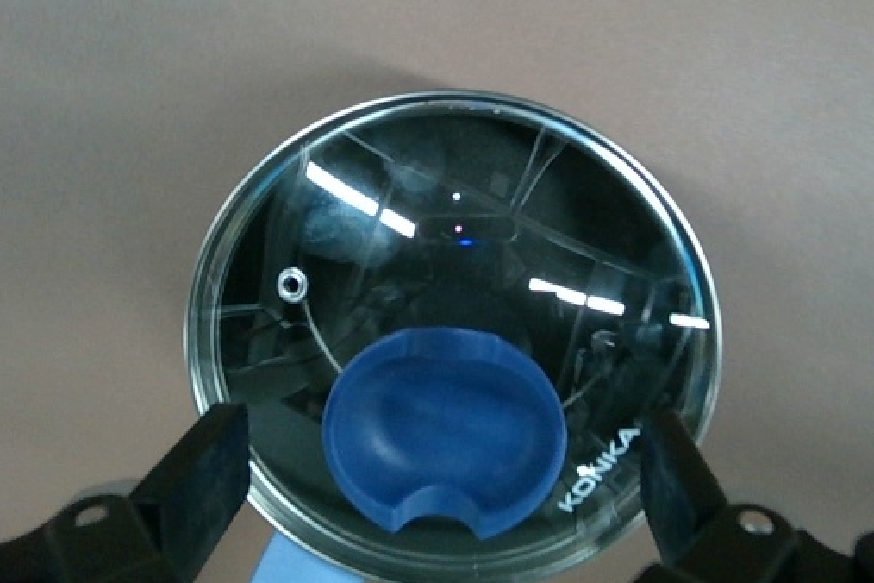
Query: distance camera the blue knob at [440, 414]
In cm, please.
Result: About 16.9cm.
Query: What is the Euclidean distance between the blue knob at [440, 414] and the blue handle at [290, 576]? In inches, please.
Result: About 4.7in.
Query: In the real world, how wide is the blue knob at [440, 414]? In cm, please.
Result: About 6.2cm.
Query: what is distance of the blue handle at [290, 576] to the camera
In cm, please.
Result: About 23.5cm.
